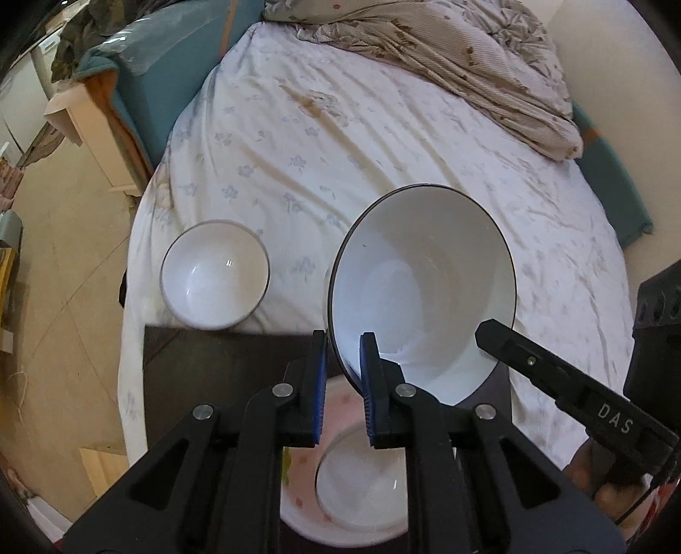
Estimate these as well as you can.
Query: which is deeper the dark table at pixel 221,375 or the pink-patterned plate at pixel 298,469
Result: the dark table
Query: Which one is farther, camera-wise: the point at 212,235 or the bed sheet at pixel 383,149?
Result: the bed sheet at pixel 383,149
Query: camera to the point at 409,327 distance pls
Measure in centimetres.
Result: approx. 16.0 cm
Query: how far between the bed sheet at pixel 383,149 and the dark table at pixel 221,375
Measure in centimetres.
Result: approx. 39.7 cm
